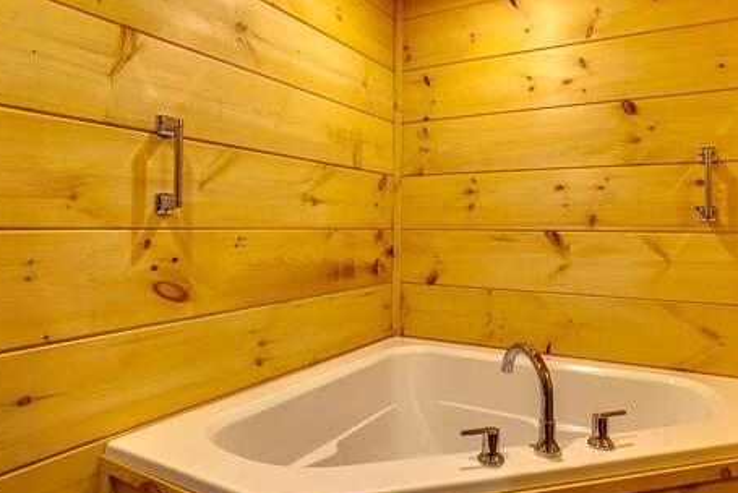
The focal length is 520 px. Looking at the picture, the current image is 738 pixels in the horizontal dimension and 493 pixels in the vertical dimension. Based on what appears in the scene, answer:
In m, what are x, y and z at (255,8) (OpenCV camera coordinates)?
(-0.35, -0.73, 1.56)

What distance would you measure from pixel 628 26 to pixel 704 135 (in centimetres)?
48

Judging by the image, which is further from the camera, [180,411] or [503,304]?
[503,304]

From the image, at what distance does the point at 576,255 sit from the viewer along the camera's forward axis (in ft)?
6.25

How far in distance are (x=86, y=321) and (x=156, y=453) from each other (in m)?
0.32

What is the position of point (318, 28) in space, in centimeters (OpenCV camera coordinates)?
(-18, -79, 183)

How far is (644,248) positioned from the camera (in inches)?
70.3

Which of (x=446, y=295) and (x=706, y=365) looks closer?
(x=706, y=365)

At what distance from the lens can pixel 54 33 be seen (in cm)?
108

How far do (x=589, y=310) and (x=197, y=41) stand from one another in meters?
1.59

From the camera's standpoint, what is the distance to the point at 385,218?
2.24 meters

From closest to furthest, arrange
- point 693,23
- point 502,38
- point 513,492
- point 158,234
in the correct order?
point 513,492
point 158,234
point 693,23
point 502,38

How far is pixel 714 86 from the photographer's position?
5.38ft

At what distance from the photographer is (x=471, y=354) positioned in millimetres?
2019

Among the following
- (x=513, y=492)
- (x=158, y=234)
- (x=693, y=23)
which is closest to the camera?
(x=513, y=492)

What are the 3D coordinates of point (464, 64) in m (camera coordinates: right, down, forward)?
(0.41, -0.77, 2.12)

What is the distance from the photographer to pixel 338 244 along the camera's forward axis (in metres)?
1.96

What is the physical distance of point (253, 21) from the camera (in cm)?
156

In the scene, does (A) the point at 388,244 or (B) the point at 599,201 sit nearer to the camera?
(B) the point at 599,201

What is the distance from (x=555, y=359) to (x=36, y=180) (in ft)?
5.61

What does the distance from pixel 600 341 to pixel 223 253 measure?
1368 mm

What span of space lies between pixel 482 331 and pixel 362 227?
65cm

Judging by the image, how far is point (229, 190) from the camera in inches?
59.0
